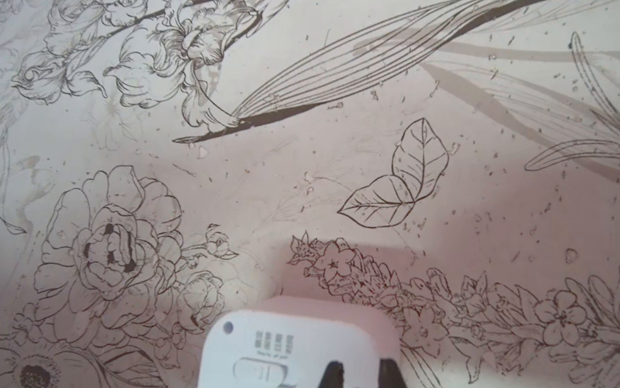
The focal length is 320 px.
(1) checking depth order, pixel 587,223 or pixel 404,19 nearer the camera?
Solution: pixel 587,223
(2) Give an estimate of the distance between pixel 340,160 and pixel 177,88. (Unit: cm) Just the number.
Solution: 12.3
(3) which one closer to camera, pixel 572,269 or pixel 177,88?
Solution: pixel 572,269
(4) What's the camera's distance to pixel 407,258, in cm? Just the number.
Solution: 16.0
